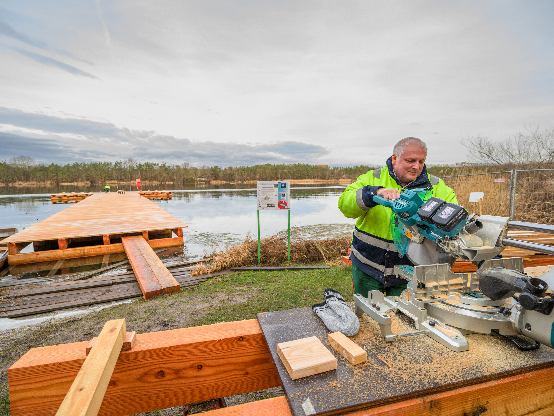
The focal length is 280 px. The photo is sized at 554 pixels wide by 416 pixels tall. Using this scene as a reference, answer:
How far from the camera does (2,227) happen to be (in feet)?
33.5

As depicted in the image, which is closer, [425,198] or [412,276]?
[412,276]

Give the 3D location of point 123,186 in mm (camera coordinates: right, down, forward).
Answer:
(-29814, -4164, 53703)

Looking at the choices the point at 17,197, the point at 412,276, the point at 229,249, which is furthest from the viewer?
the point at 17,197

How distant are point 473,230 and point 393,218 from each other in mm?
365

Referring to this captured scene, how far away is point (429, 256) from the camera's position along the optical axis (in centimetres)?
137

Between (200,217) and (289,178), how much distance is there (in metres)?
32.5

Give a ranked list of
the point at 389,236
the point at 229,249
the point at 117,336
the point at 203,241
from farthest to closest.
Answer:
the point at 203,241 > the point at 229,249 > the point at 389,236 > the point at 117,336

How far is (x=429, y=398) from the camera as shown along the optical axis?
83 cm

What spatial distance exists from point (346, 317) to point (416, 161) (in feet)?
4.53

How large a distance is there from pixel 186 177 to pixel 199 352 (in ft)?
184

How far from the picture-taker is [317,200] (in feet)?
63.4

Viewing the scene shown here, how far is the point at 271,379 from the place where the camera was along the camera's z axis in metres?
1.31

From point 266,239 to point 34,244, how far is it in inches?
245

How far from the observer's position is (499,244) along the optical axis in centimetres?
114

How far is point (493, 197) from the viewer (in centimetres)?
768

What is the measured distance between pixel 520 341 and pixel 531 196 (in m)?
8.61

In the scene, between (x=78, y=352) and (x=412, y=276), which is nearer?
(x=78, y=352)

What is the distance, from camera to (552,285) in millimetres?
915

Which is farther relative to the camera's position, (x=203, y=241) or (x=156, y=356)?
(x=203, y=241)

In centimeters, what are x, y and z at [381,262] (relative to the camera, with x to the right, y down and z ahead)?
(84, 44, 221)

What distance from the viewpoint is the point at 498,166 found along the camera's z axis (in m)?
10.7

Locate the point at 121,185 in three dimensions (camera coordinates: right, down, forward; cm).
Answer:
(-3047, -439, 5424)
